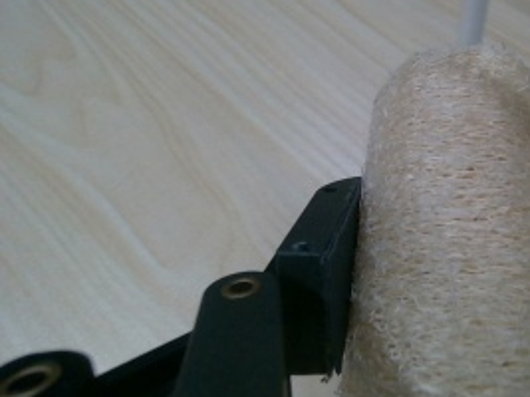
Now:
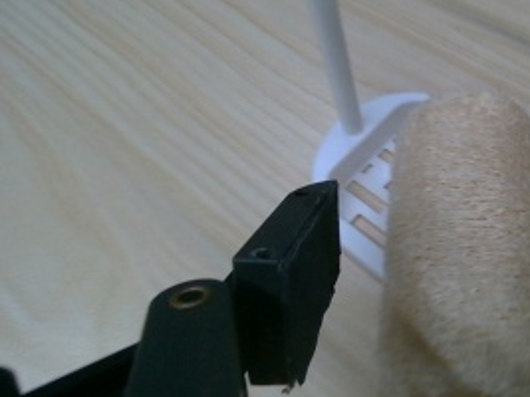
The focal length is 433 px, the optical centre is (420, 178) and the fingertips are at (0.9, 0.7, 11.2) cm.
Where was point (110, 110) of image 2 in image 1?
[220, 82]
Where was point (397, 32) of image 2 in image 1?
[487, 33]
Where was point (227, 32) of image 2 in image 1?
[326, 19]
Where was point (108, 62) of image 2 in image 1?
[216, 38]
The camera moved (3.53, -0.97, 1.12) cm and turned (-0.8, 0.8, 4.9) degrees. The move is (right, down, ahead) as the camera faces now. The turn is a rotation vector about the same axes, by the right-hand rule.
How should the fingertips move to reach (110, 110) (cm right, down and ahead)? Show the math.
Match in image 1: (220, 82)
Lens distortion: small
Without the rotation = (220, 82) rotated by (0.8, -0.8, -4.9) degrees = (204, 93)
Parallax in x = 204 - 110 = 94 px
Pixels from centre = 204 - 420 = -216 px
Depth = (focal length * move right - pixels from centre * move ahead) / parallax = (433 * 3.53 - (-216) * 1.12) / 94 = (1528.49 - (-241.92)) / 94 = 1770.41 / 94 = 18.8 cm
Right of the camera = (x - centre x) * depth / focal length = (110 - 420) * 18.8 / 433 = -13.5 cm
Down from the camera = (y - centre y) * depth / focal length = (110 - 178) * 18.8 / 433 = -3.0 cm
Offset = (right, down, depth) - fingertips = (-13.5, -3.0, 18.8) - (0.9, 0.7, 11.2) = (-14.4, -3.7, 7.6) cm
Between the fingers? no
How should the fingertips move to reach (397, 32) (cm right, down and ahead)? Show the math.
Match in image 1: (487, 33)
Lens distortion: small
Without the rotation = (487, 33) rotated by (0.8, -0.8, -4.9) degrees = (468, 22)
Parallax in x = 468 - 397 = 71 px
Pixels from centre = 468 - 420 = 48 px
Depth = (focal length * move right - pixels from centre * move ahead) / parallax = (433 * 3.53 - 48 * 1.12) / 71 = (1528.49 - 53.76) / 71 = 1474.73 / 71 = 20.8 cm
Right of the camera = (x - centre x) * depth / focal length = (397 - 420) * 20.8 / 433 = -1.1 cm
Down from the camera = (y - centre y) * depth / focal length = (32 - 178) * 20.8 / 433 = -7.0 cm
Offset = (right, down, depth) - fingertips = (-1.1, -7.0, 20.8) - (0.9, 0.7, 11.2) = (-2.0, -7.7, 9.6) cm
Between the fingers? no
